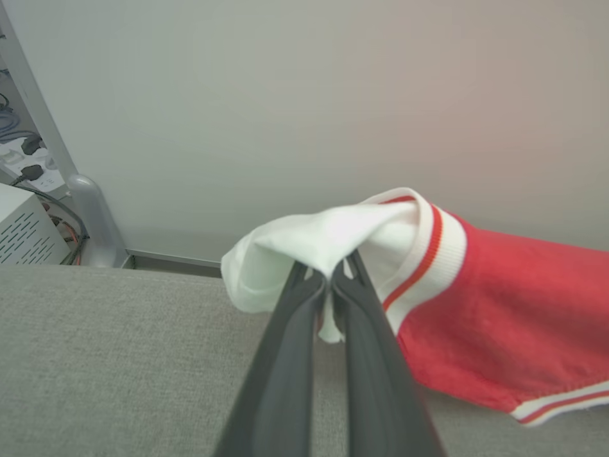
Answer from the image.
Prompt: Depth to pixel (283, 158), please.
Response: About 36.3cm.

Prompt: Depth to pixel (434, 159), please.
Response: About 34.4cm.

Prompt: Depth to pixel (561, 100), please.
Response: About 28.2cm.

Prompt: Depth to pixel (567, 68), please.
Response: About 26.1cm.

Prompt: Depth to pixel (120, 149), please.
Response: About 37.8cm.

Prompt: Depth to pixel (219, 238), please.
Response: About 47.8cm.

